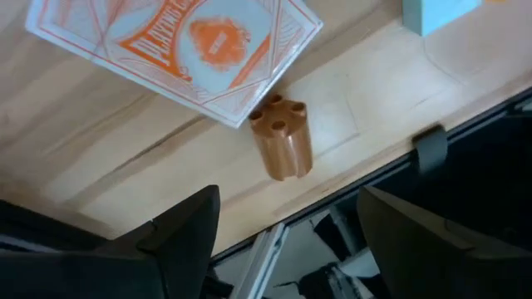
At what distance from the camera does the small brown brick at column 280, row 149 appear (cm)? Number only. 14.7
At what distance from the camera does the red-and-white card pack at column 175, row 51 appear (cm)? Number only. 10.7
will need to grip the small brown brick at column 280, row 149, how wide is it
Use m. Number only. 0.030
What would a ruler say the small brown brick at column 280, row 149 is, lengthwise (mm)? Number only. 49
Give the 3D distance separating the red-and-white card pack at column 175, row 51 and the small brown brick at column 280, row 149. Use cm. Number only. 7.1
